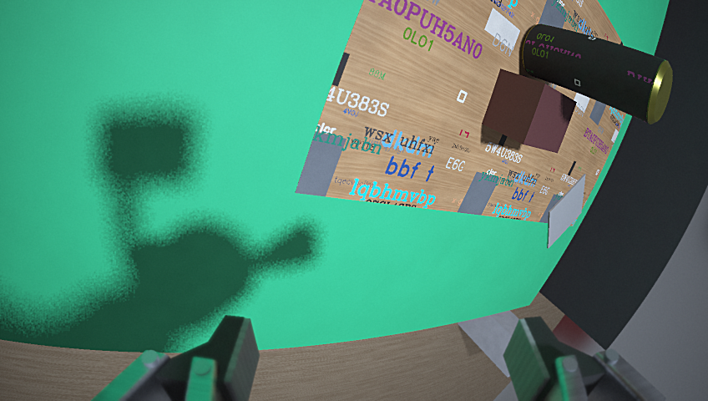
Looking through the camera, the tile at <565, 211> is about 484mm away.
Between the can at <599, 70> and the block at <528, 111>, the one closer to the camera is the can.
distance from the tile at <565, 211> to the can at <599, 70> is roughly 329mm
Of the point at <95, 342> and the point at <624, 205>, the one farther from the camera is the point at <624, 205>.
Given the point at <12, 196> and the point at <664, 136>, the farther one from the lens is the point at <664, 136>.
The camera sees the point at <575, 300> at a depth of 653mm.
